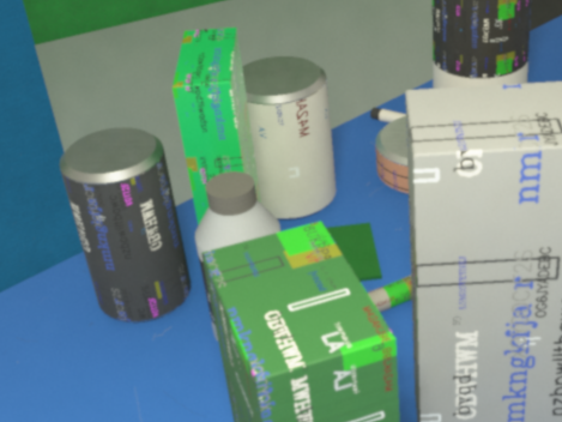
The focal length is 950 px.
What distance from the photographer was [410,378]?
1.962 ft

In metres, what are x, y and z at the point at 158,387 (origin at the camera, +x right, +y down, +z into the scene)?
(-0.078, 0.113, 0.617)

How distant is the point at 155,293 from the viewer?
2.155 ft

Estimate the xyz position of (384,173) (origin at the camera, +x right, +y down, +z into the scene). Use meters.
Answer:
(0.084, -0.031, 0.774)

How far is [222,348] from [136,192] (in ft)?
0.506

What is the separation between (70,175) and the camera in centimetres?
61.3

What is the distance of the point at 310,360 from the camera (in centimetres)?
40.2

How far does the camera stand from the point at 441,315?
0.468 metres

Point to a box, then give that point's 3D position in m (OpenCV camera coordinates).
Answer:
(309, 385), at (0.012, 0.075, 0.407)

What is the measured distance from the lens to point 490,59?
2.713ft

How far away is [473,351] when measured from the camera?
0.481 metres

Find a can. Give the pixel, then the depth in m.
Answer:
[127, 223], 0.622 m

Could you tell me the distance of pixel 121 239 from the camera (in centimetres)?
62.7
